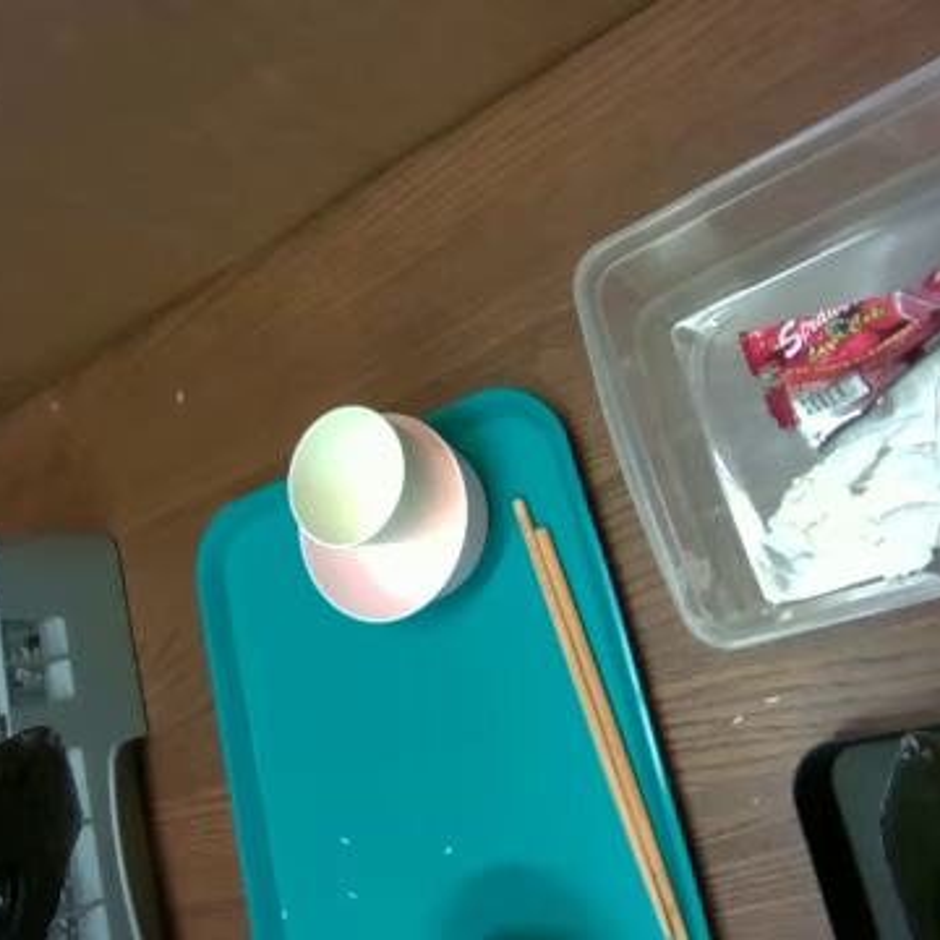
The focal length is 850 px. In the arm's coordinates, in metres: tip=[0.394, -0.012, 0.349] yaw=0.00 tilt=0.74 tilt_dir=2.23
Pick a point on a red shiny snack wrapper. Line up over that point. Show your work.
Red shiny snack wrapper: at (829, 356)
Going straight down, the gripper lands at: (847, 627)
Error right in the picture ≈ 0.003 m
Error up in the picture ≈ 0.122 m
Picture right, in the arm's axes = (cos(yaw), sin(yaw)) = (cos(0.00), sin(0.00)) = (1.000, 0.000)
Picture up, in the arm's axes = (-sin(yaw), cos(yaw)) = (0.000, 1.000)
Move = error right × picture right + error up × picture up = 0.003 × (1.000, 0.000) + 0.122 × (0.000, 1.000) = (0.003, 0.122) m
New position = tip + move = (0.394, -0.012) + (0.003, 0.122) = (0.397, 0.110) m
Distance to move = √(0.003² + 0.122²) = 0.122 m
Already lined up (within 0.02 m)? 0.122 ≥ 0.02, so no
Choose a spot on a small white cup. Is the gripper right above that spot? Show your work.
Small white cup: at (359, 479)
Going straight down, the gripper lands at: (847, 627)
Error right in the picture ≈ -0.229 m
Error up in the picture ≈ 0.075 m
Picture right, in the arm's axes = (cos(yaw), sin(yaw)) = (cos(0.00), sin(0.00)) = (1.000, 0.000)
Picture up, in the arm's axes = (-sin(yaw), cos(yaw)) = (0.000, 1.000)
Move = error right × picture right + error up × picture up = -0.229 × (1.000, 0.000) + 0.075 × (0.000, 1.000) = (-0.229, 0.075) m
New position = tip + move = (0.394, -0.012) + (-0.229, 0.075) = (0.165, 0.063) m
Distance to move = √((-0.229)² + 0.075²) = 0.241 m
Lined up (within 0.02 m)? 0.241 ≥ 0.02, so no
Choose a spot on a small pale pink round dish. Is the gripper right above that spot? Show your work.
Small pale pink round dish: at (382, 578)
Going straight down, the gripper lands at: (847, 627)
Error right in the picture ≈ -0.240 m
Error up in the picture ≈ 0.022 m
Picture right, in the arm's axes = (cos(yaw), sin(yaw)) = (cos(0.00), sin(0.00)) = (1.000, 0.000)
Picture up, in the arm's axes = (-sin(yaw), cos(yaw)) = (0.000, 1.000)
Move = error right × picture right + error up × picture up = -0.240 × (1.000, 0.000) + 0.022 × (0.000, 1.000) = (-0.240, 0.022) m
New position = tip + move = (0.394, -0.012) + (-0.240, 0.022) = (0.154, 0.010) m
Distance to move = √((-0.240)² + 0.022²) = 0.241 m
Lined up (within 0.02 m)? 0.241 ≥ 0.02, so no
